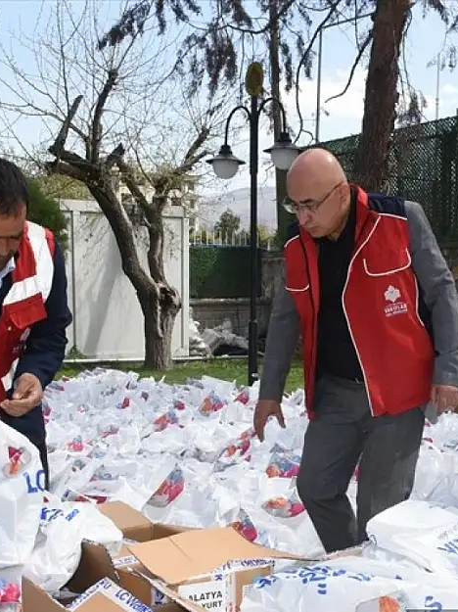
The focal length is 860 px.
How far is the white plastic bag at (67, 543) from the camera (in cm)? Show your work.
Edge pixels: (24, 575), (99, 509)
True size ~ 28.8 cm
Size in the image = sqrt((99 - 24)**2 + (575 - 509)**2) = 100 px
Depth = focal length * true size / size in the image = 860 * 28.8 / 100 = 247.7 cm
